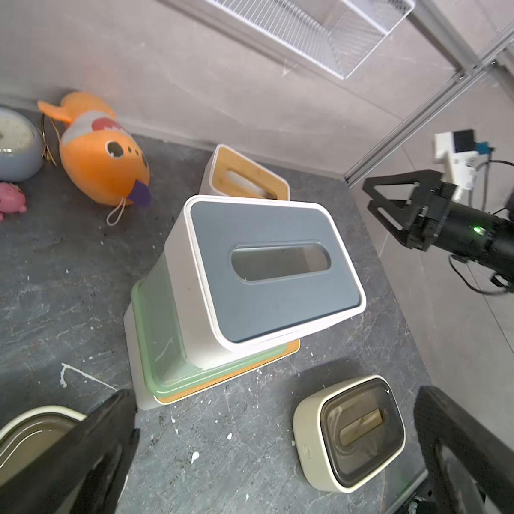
Operator: Quick one: tapping the pink toy to move it nearer the grey lid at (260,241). right or left side, as seen in the image?
Robot: left
Operator: Which way would a fan aimed from the grey lid at the pink toy push the air, right or left as seen by the camera?
Robot: left
